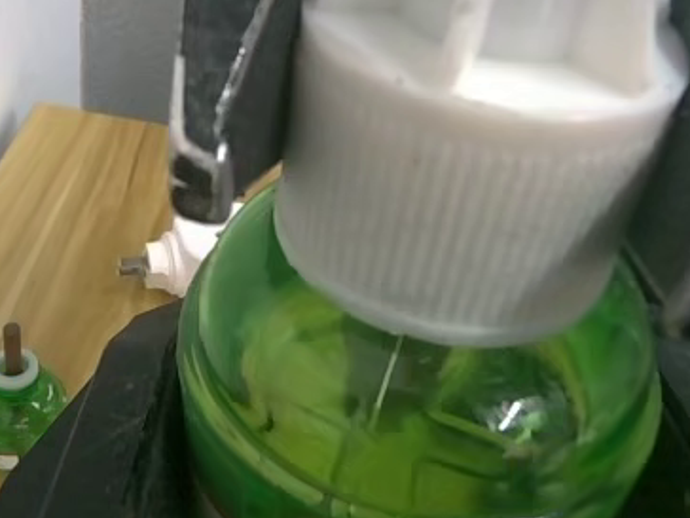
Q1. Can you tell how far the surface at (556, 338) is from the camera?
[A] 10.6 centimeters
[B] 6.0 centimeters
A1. [B]

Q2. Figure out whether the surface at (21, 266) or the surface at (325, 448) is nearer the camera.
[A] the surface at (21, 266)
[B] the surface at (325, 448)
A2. [B]

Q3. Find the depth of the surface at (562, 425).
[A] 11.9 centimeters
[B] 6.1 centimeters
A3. [B]

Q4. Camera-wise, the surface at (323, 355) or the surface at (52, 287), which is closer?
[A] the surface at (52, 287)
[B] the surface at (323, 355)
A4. [B]

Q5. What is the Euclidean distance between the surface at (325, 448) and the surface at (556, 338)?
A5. 2.0 centimeters.

